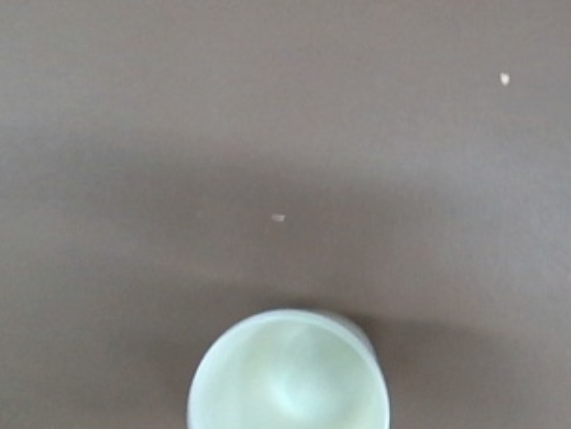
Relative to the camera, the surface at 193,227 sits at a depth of 364 mm.
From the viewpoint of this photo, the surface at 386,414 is 279 mm away.
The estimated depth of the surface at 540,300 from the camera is 332 mm.
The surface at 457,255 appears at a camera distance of 339 mm.
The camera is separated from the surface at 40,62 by 379 mm.
